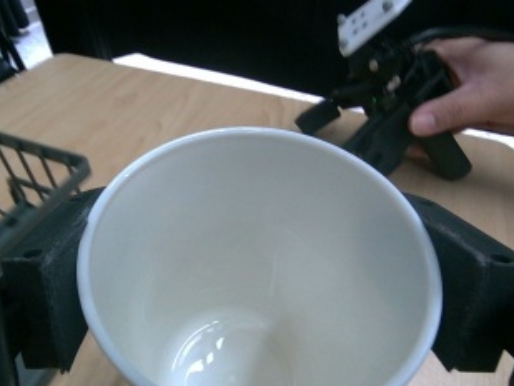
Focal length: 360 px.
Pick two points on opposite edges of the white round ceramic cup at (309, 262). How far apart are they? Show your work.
Real size ~ 7.2 cm
Edge pixels: (79, 262), (436, 262)
Size in the image = 436 - 79 = 357 px
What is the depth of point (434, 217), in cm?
8.0
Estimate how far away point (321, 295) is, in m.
0.100
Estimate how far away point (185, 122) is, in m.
0.396
